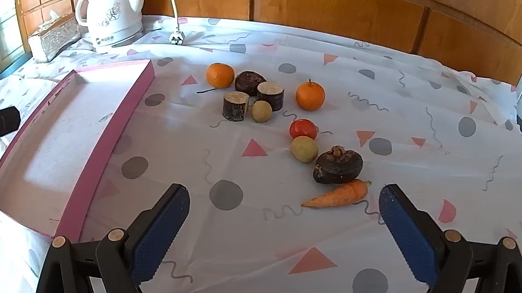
Which is the smaller physical object here, the yellowish ball at [304, 148] or the orange at [219, 74]? Answer: yellowish ball
in the image, relative to the orange at [219, 74], is the carrot at [353, 191] left or right? Answer: right
Could you check if the orange at [219, 74] is to the left or right of the white kettle at [115, 5] in this image? Answer: right
Which way must the yellowish ball at [304, 148] move to reach the orange at [219, 74], left or right? Answer: left
can you tell me if the white kettle at [115, 5] is down or up from the orange at [219, 74] in the picture? Answer: up
